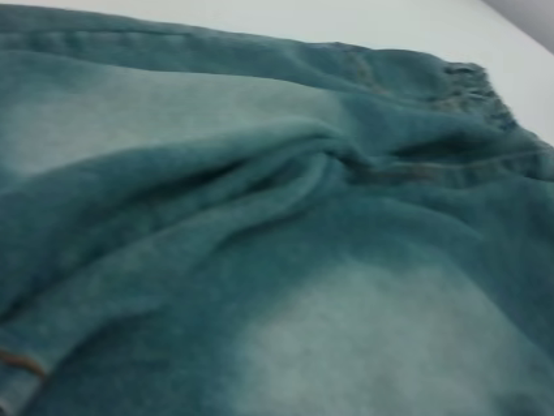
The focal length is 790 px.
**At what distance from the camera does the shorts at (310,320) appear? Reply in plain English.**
From the lens, the shorts at (310,320) is about 31.3 centimeters away.

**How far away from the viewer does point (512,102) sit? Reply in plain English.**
In camera coordinates, point (512,102) has a depth of 70.0 centimeters.

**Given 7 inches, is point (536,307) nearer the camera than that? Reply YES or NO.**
NO

